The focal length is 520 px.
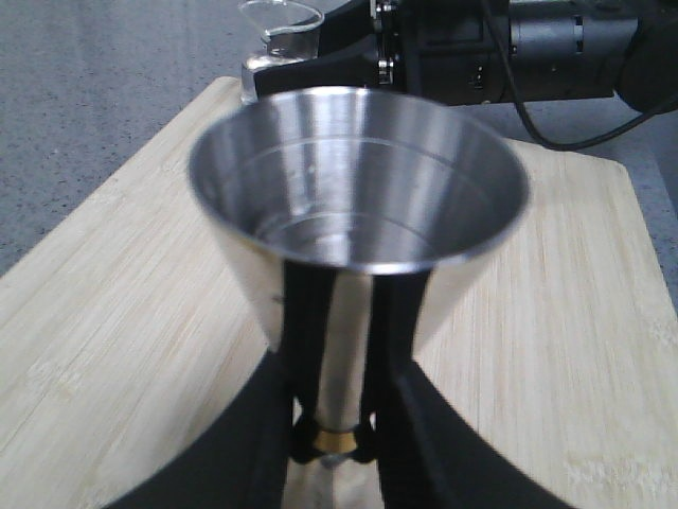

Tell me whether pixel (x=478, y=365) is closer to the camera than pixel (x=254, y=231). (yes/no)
no
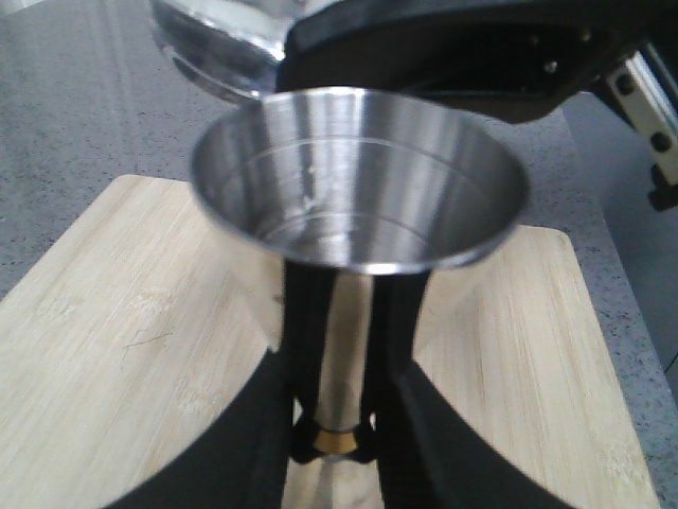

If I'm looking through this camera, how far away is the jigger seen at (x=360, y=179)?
9.5cm
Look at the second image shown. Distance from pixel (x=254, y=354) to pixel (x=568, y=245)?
18.8cm
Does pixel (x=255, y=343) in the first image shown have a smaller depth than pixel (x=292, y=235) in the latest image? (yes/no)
no
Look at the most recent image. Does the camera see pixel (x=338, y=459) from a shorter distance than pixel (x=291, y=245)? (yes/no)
no
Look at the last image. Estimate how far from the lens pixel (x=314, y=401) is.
9.1cm
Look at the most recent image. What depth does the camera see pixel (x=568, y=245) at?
29.9cm
